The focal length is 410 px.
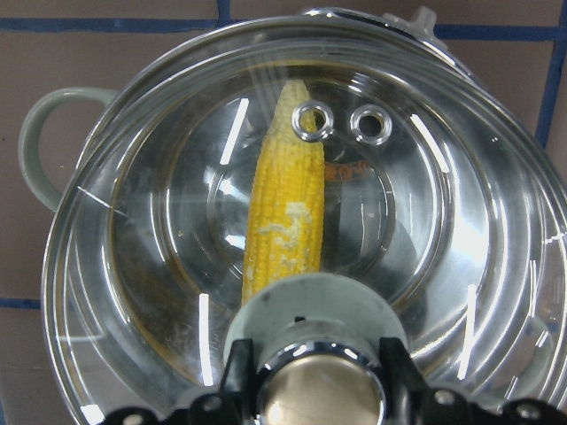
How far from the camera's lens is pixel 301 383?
126mm

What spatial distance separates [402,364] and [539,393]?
0.394ft

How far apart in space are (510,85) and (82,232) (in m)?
0.30

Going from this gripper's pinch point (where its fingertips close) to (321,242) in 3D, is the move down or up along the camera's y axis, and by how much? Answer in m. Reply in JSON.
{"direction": "up", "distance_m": 0.039}

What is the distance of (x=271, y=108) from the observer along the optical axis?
23.0 centimetres

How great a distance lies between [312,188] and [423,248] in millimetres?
90

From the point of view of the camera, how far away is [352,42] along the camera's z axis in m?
0.18

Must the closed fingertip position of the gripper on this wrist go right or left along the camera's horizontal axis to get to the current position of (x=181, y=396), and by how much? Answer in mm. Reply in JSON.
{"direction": "left", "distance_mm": 70}

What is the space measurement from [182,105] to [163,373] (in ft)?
0.48

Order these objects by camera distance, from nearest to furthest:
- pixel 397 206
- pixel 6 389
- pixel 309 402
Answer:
pixel 309 402, pixel 397 206, pixel 6 389

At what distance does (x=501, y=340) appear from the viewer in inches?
8.57

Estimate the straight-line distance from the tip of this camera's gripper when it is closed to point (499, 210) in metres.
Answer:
0.12

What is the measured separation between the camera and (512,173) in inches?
7.50

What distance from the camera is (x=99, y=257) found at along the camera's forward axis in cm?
21.6

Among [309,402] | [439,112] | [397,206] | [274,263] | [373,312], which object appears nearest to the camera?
[309,402]

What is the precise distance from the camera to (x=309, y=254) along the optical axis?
251 mm

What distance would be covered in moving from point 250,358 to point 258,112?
0.14m

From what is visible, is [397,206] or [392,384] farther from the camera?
[397,206]

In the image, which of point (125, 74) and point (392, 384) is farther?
point (125, 74)

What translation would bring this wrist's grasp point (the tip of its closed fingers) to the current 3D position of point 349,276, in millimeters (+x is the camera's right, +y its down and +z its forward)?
(34, -12, 135)

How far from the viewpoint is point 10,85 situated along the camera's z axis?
0.32m

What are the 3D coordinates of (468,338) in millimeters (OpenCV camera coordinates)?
(102, 71, 230)

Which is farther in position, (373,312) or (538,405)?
(373,312)

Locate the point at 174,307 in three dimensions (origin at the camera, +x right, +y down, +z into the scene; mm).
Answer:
(-69, 60, 258)

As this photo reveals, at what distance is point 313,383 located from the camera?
0.13m

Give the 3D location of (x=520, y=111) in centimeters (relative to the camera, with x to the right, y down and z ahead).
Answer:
(17.3, -7.5, 30.3)

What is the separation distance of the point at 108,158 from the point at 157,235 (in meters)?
0.07
